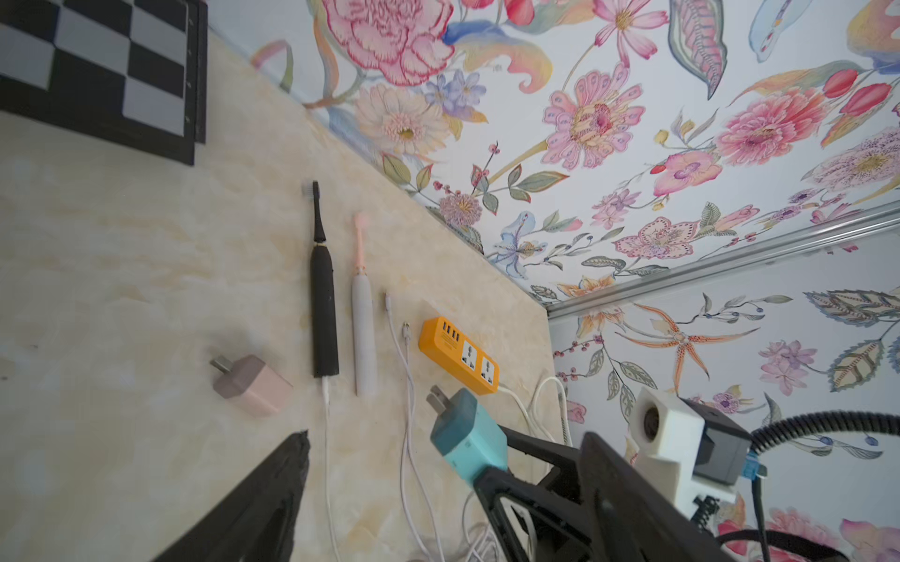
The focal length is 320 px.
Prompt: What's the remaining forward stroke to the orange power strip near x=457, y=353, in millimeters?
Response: That'd be 302 mm.

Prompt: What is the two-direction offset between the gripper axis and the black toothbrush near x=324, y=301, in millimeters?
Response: The in-plane displacement from the gripper axis to the black toothbrush near x=324, y=301 amounts to 129 mm left and 88 mm down.

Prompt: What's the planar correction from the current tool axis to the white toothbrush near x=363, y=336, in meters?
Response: To center the white toothbrush near x=363, y=336 on the tool axis, the gripper moves 0.094 m left and 0.136 m down.

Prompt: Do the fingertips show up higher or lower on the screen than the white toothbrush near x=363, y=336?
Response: The fingertips are lower in the image.

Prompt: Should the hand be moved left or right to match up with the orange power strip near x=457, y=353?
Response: Right, that's it.

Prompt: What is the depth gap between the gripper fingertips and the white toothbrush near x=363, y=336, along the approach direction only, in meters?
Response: About 0.232 m along the axis.

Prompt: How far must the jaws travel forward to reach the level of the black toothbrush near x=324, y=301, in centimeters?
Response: It's 22.5 cm.

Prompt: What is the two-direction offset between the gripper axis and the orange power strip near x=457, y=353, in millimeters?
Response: Move the gripper 18 mm right and 219 mm down.

